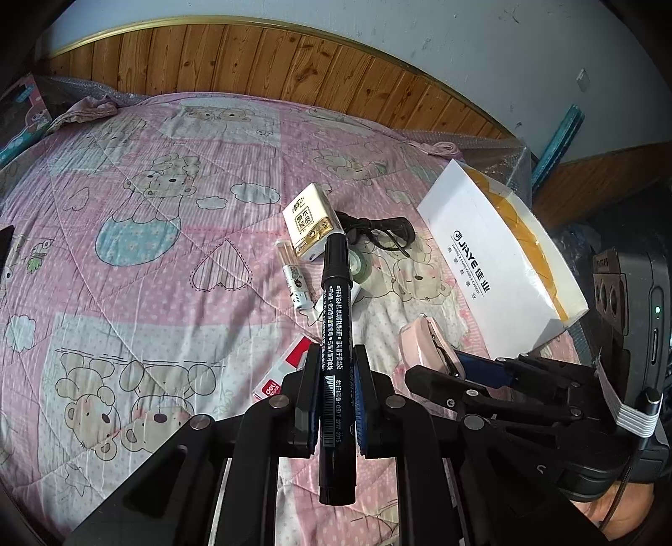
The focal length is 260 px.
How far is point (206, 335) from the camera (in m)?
0.199
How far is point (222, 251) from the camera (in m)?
0.253
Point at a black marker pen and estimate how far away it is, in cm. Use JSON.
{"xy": [335, 319], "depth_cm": 11.6}
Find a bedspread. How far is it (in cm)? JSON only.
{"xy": [139, 269], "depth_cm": 20.4}
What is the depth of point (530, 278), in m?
0.248
